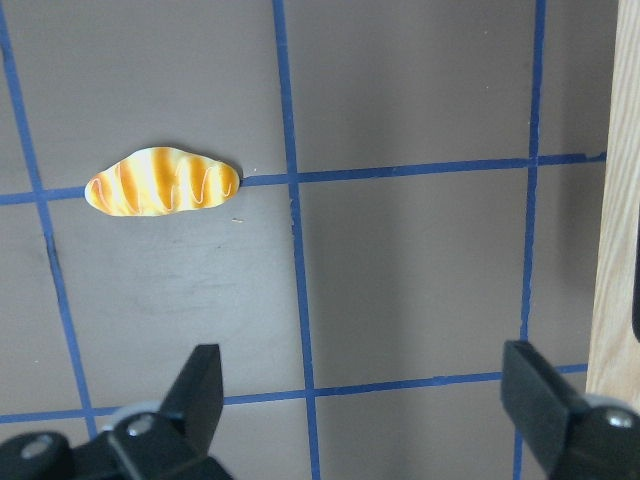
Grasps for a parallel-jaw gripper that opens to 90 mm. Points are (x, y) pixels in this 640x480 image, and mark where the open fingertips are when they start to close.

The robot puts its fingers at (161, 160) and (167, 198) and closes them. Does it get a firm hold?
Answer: No

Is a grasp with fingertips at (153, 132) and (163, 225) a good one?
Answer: Yes

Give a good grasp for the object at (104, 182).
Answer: [[156, 134], [171, 222]]

